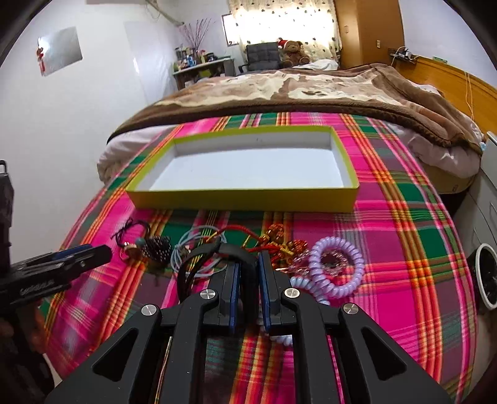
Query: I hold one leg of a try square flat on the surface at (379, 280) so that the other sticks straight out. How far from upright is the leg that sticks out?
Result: ~0 deg.
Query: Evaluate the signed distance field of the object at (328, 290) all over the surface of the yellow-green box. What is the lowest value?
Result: ~3.9 cm.
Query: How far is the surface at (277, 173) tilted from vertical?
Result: ~89 deg.
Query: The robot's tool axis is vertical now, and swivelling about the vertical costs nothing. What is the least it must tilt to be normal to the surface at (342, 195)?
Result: ~89 deg.
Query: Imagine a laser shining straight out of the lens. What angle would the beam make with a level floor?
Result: ~44 deg.
